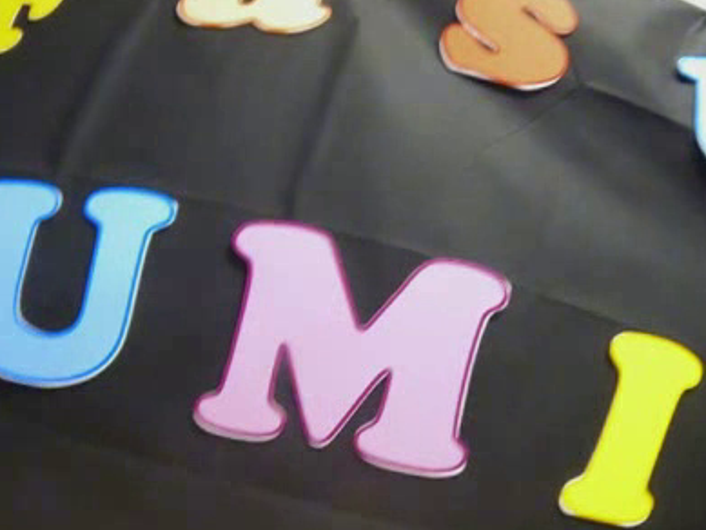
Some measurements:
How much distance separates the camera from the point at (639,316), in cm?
74.6 cm.
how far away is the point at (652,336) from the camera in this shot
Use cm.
74.4 cm.
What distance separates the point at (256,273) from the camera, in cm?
74.5 cm.
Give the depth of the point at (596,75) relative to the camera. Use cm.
82.3 cm.
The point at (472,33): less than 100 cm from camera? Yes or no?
Yes.
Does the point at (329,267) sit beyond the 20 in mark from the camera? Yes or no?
Yes.
